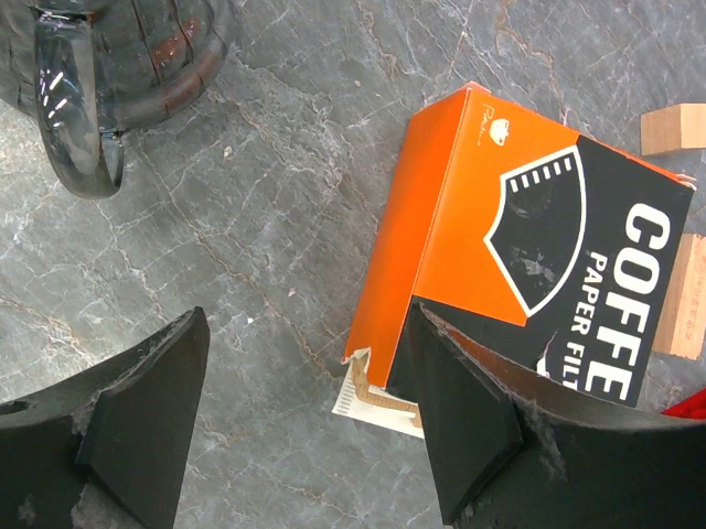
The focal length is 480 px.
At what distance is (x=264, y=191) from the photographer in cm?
22.4

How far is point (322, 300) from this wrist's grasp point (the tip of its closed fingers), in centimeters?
8.8

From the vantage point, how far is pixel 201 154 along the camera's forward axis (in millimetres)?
214

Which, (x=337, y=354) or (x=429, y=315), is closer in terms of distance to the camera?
(x=429, y=315)

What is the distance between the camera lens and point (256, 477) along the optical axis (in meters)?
0.227

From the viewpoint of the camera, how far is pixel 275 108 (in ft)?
0.738

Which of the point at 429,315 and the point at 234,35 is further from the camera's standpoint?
the point at 234,35

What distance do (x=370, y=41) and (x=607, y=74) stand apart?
151 mm

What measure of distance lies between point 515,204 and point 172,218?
0.150 m

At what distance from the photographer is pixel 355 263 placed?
24.2cm

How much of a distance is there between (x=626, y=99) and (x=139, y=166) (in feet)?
0.921

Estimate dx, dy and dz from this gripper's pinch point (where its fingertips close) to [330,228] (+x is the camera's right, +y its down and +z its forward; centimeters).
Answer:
(0.3, -3.5, 8.8)

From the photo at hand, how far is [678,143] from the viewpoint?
0.932ft

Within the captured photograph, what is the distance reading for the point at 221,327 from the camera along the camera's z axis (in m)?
0.219

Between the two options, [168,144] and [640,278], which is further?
[640,278]

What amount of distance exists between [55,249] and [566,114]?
277 mm

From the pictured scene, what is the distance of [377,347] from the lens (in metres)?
0.202

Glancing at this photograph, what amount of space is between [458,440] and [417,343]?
0.129 ft

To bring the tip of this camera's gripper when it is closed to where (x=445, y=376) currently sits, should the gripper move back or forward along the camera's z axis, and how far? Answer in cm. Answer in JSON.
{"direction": "back", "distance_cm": 3.7}

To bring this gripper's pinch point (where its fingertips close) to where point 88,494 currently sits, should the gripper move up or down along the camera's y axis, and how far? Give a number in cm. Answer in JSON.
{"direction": "down", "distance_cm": 1.7}

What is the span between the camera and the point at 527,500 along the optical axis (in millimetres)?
71

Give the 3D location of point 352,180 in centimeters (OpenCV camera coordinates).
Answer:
(-0.1, -4.2, 24.0)

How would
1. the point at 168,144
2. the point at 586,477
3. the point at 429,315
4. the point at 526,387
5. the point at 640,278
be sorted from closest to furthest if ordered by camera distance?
the point at 586,477 → the point at 526,387 → the point at 429,315 → the point at 168,144 → the point at 640,278

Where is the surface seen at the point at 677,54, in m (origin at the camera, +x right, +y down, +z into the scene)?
(0.201, -0.131, 0.313)

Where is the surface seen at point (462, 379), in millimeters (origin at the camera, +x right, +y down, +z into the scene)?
(22, 23, 99)

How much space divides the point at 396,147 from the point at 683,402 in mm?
253

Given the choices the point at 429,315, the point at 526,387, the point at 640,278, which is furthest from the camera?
the point at 640,278
